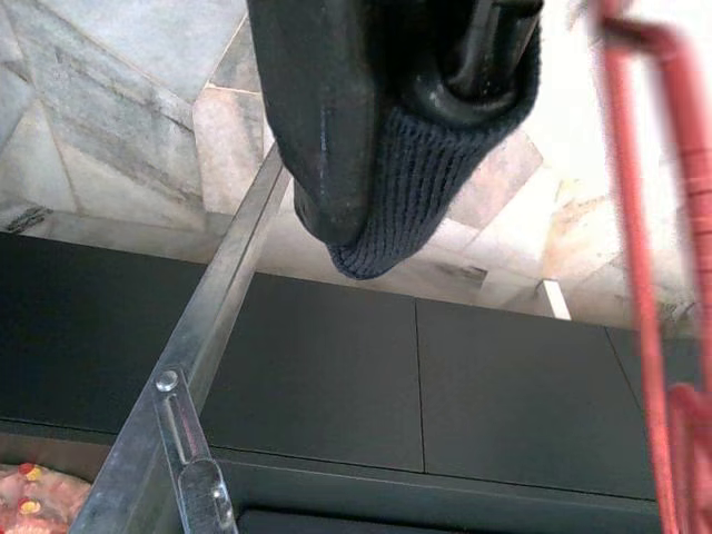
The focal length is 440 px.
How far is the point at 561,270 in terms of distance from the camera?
991mm

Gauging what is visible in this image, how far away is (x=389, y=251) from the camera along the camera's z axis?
0.080 metres

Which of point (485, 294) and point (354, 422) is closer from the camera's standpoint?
point (354, 422)

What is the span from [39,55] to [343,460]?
790mm

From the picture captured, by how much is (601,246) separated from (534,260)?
136mm

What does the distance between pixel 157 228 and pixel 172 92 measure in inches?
12.19

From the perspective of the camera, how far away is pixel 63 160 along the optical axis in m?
0.855

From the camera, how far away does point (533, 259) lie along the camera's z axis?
97.3 centimetres

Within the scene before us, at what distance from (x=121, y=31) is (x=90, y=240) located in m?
0.475

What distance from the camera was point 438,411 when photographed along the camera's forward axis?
61.4 centimetres

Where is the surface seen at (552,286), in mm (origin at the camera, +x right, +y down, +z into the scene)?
(442, 37, 997)

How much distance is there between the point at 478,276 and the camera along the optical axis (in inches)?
39.95

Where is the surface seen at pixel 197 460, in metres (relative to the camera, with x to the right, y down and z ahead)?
(-0.046, 0.055, 0.128)

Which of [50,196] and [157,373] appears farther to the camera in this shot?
[50,196]

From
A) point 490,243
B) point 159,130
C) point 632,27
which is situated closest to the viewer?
point 632,27

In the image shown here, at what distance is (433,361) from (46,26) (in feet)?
2.612

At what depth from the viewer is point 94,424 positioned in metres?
0.519

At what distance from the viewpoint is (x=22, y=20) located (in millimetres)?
693

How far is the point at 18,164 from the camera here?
86.5cm

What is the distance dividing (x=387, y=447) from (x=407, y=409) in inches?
2.57

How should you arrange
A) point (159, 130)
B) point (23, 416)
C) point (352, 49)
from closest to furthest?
point (352, 49), point (23, 416), point (159, 130)

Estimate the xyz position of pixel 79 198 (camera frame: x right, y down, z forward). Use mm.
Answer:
(-566, -146, 910)

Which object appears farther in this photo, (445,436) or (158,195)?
(158,195)
